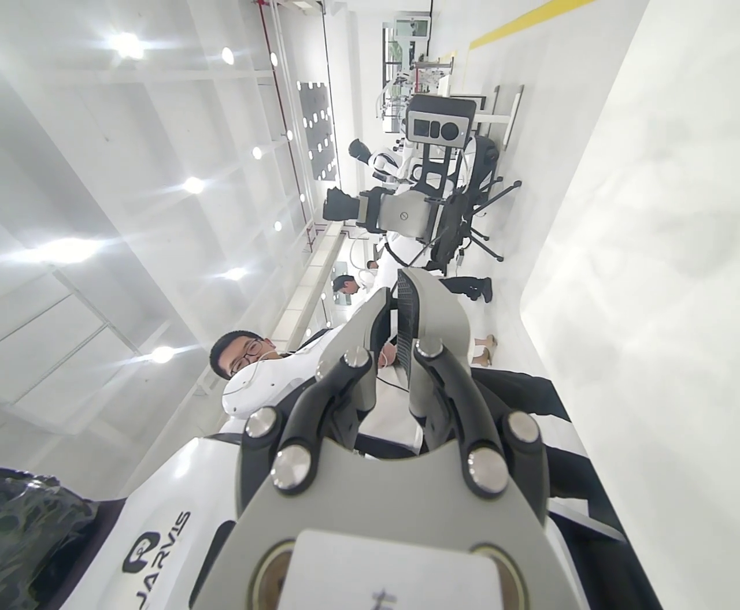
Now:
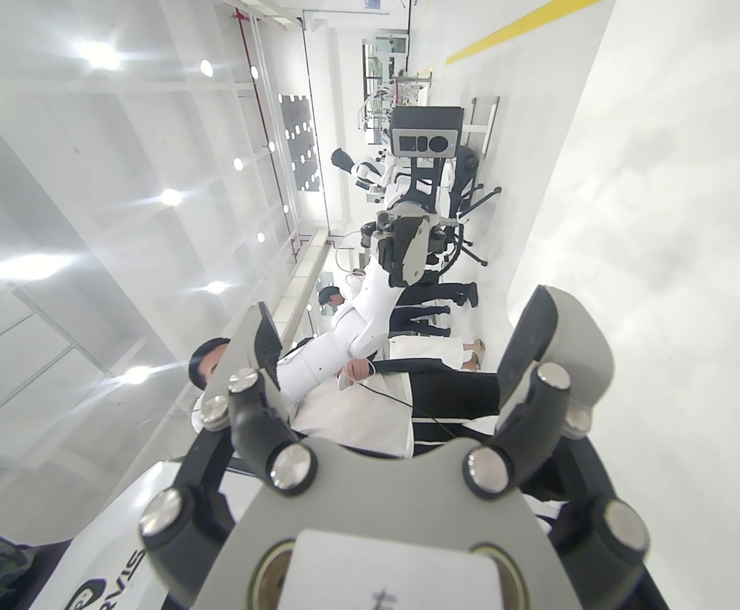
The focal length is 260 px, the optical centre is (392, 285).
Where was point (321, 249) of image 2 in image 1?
[336, 238]
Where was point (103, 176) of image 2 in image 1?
[131, 164]
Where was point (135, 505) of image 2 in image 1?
[180, 472]
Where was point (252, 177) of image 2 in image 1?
[271, 165]
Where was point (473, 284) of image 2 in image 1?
[488, 279]
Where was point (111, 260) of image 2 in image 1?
[140, 245]
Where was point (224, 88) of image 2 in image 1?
[244, 75]
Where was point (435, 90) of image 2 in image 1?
[456, 77]
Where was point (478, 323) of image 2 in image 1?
[491, 319]
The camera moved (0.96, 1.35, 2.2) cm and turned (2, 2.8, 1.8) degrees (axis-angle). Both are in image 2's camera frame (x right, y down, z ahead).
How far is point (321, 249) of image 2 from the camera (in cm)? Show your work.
Same point in image 1: (336, 238)
Lens distortion: small
Without the rotation = (336, 238) rotated by (-2, -2.8, -1.8) degrees = (322, 249)
Disparity in x = 322 − 321 = 1 px, too small to triangulate
Estimated depth ≈ 652.1 cm
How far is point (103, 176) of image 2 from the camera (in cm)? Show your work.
Same point in image 1: (131, 164)
Lens distortion: small
Without the rotation = (131, 164) rotated by (-2, -2.8, -1.8) degrees = (105, 178)
Disparity in x = 105 − 103 = 2 px, too small to triangulate
Estimated depth ≈ 307.4 cm
